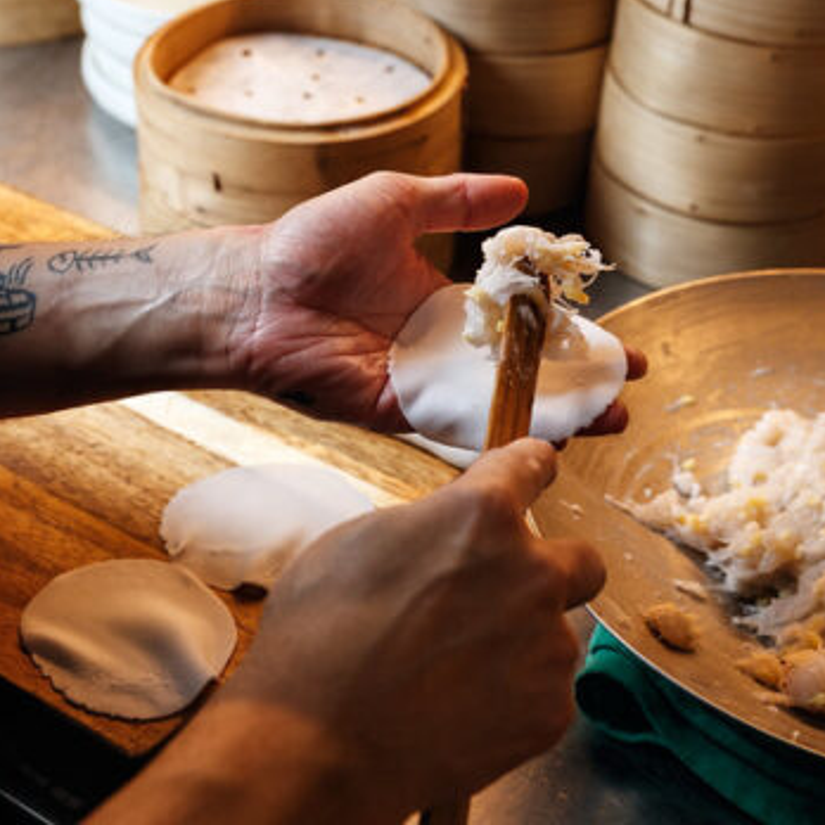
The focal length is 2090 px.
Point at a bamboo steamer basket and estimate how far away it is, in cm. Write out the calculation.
Pixel: (278, 152)
Edge pixels: (141, 150), (463, 65)
Span in the image = √((463 − 141)² + (150 − 65)²) = 333 px
Real span ≈ 17.2 cm
Distance = focal length × real span ÷ span in the image = 2090 × 17.2 ÷ 333 = 108.0 cm
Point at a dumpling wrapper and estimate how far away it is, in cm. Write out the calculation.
Pixel: (470, 378)
Edge pixels: (389, 366), (622, 387)
Span in the image = √((622 − 389)² + (387 − 366)²) = 234 px
Real span ≈ 9.8 cm
Distance = focal length × real span ÷ span in the image = 2090 × 9.8 ÷ 234 = 87.5 cm
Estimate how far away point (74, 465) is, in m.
0.98
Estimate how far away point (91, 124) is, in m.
1.33
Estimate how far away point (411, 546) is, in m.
0.73
